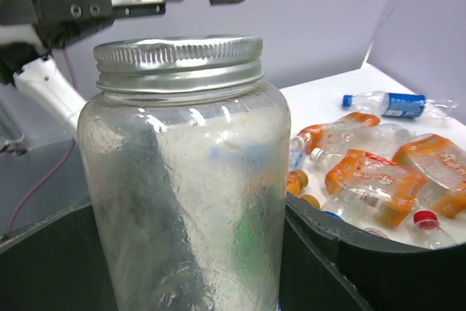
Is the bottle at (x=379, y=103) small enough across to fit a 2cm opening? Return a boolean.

false

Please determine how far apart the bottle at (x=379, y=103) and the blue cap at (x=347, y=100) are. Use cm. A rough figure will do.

7

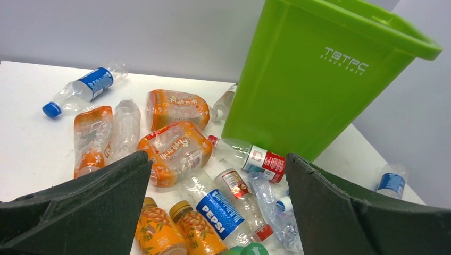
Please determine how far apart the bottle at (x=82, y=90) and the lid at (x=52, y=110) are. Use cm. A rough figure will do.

8

